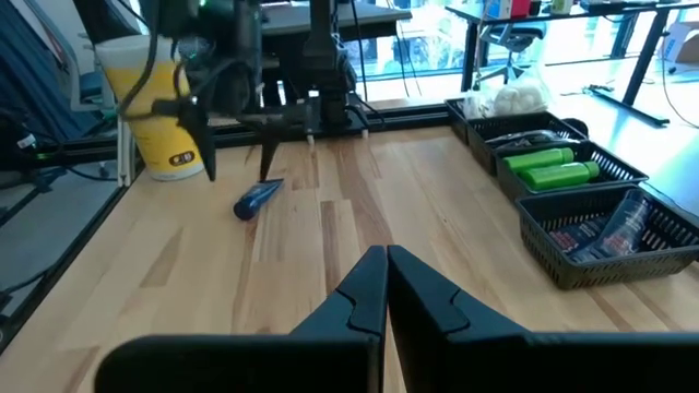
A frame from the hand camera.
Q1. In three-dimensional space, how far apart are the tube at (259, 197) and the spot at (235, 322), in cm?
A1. 19.6 cm

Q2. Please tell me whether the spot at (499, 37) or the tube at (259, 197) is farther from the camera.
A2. the spot at (499, 37)

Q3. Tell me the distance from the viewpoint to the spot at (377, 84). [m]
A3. 3.536 m

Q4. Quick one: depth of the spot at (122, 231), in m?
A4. 0.486 m

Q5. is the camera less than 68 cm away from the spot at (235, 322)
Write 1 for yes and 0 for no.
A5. 1

